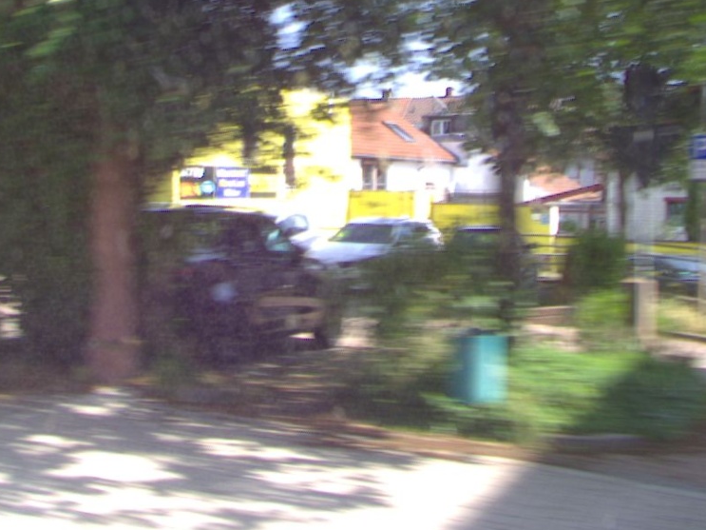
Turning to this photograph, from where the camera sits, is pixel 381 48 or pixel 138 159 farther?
pixel 381 48

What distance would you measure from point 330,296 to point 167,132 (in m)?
1.83

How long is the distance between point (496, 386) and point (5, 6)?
4.72 m

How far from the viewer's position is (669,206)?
42.9m

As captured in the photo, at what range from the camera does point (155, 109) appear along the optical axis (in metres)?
7.06

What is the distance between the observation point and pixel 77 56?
271 inches

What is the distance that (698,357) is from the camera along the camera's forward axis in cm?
1472

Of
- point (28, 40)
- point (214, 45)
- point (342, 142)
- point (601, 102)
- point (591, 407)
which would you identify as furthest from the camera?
point (342, 142)

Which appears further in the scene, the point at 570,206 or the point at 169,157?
the point at 570,206

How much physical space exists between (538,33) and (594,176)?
1.77 m

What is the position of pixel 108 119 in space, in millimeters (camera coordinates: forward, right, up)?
(7312, -1966, 1121)

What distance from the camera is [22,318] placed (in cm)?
826

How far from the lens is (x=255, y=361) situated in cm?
1182

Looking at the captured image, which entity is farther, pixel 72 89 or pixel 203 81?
pixel 203 81

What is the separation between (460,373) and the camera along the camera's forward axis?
25.7ft

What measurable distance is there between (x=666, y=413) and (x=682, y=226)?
89.1 feet

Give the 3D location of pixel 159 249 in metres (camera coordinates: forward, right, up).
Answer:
(8.74, -1.86, 0.14)

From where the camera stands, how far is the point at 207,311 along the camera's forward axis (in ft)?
35.1

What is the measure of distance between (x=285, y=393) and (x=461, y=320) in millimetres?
1749

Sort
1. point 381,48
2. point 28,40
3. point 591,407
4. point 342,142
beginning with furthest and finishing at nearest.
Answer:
point 342,142
point 381,48
point 591,407
point 28,40

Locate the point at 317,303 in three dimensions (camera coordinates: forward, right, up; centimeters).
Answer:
(760, -30, -29)

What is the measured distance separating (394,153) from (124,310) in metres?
36.1

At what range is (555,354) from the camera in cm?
983
